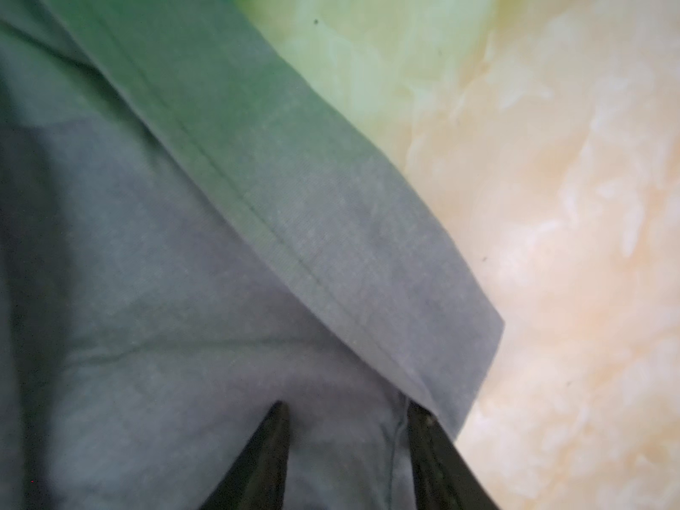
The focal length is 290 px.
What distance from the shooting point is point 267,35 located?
0.268 feet

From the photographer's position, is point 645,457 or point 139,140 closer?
point 139,140

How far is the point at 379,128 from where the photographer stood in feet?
0.285

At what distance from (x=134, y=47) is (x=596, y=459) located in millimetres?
200

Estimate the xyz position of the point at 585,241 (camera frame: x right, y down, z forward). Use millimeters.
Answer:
(85, -4, 96)

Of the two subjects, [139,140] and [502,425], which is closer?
[139,140]

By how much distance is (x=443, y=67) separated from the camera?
0.281 feet

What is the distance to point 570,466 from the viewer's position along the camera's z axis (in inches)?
4.21

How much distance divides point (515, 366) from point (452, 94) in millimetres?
89

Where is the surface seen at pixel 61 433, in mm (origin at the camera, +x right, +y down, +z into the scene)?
(-82, 49, 86)

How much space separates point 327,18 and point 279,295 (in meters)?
0.077

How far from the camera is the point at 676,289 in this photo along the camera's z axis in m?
0.100

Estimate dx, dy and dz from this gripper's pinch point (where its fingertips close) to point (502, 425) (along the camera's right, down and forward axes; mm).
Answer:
(58, 8, 9)

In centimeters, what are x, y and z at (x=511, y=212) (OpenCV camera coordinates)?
(5.7, -1.3, 9.3)

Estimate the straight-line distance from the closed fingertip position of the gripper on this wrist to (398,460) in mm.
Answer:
23

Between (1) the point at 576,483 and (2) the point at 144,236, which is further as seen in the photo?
(1) the point at 576,483

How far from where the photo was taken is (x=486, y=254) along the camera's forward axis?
0.094m

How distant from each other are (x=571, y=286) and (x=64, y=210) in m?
0.160

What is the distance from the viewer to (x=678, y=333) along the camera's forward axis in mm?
103

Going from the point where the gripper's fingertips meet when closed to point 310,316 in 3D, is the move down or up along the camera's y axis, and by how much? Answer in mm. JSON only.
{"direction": "up", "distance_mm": 33}

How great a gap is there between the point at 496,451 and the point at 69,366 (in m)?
0.144

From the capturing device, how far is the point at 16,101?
0.075m

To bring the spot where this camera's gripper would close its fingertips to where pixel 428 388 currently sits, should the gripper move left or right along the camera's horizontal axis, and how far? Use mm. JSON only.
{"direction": "right", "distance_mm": 27}

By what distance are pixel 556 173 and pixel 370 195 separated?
2.48 inches

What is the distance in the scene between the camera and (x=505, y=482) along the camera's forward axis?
0.106 metres
